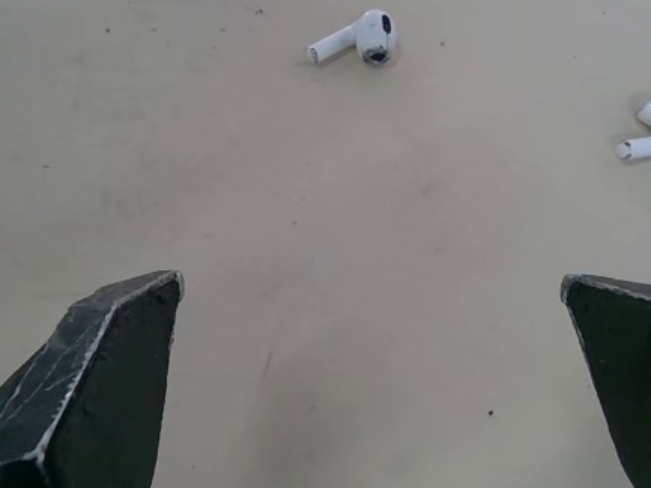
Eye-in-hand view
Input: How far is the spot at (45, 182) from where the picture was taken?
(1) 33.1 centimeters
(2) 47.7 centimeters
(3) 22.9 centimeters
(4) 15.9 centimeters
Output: (4)
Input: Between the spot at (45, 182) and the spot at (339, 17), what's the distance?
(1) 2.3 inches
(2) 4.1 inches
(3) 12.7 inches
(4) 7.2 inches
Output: (2)
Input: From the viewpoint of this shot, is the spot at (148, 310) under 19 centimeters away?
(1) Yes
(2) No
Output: (1)
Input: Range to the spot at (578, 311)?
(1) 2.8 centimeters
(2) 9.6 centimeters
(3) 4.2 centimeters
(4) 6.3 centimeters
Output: (2)
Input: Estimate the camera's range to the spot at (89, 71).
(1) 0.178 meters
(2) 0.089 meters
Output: (1)
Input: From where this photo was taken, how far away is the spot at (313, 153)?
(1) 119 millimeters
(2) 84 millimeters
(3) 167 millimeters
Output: (3)
